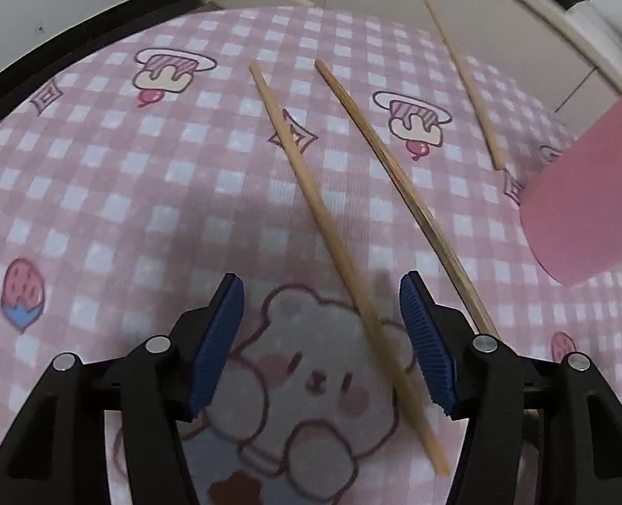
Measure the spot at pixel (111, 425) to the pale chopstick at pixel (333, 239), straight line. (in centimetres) 12 centimetres
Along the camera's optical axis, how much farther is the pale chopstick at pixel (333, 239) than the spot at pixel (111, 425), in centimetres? 4 centimetres
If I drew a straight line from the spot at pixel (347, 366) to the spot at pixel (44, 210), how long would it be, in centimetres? 15 centimetres
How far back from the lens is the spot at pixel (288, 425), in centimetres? 12 centimetres
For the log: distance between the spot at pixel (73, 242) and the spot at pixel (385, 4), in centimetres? 46 centimetres
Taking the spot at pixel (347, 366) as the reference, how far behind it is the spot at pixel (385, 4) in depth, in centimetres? 24 centimetres
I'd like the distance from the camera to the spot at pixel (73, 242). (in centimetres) 12 centimetres
